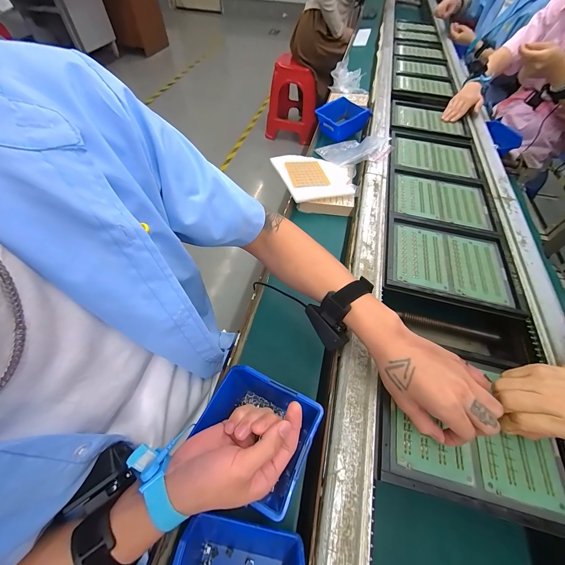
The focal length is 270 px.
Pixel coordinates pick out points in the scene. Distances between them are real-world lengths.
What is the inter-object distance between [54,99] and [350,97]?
3.063 ft

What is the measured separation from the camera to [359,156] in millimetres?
650

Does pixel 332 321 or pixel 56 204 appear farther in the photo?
pixel 332 321

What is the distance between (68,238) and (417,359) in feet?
1.078

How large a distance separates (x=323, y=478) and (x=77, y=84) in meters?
0.411

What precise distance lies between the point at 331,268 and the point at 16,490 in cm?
33.7

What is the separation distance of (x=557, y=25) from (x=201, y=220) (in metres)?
1.267

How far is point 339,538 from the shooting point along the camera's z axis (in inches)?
10.09

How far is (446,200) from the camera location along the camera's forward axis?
23.12 inches

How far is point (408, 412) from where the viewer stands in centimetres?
29.7

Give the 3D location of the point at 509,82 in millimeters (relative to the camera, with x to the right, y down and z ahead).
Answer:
(1073, -947, 1262)

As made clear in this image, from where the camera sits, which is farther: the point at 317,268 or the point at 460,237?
the point at 460,237

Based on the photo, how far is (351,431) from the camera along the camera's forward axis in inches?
12.19

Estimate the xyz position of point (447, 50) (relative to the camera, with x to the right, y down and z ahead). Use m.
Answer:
(0.697, -0.980, 1.125)

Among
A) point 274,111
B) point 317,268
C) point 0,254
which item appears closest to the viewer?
point 0,254

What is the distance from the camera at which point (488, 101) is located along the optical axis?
101.0 centimetres

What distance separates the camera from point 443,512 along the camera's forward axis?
0.366 metres

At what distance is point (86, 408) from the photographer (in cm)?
22.8

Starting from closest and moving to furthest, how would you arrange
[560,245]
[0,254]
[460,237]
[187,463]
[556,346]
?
[0,254] → [187,463] → [556,346] → [460,237] → [560,245]

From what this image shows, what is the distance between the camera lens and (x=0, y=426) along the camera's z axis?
0.566ft

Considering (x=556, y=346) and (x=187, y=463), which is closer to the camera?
(x=187, y=463)

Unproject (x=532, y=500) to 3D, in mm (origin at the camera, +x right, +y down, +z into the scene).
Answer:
(269, 235, 287)

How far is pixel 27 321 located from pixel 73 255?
5.0 cm
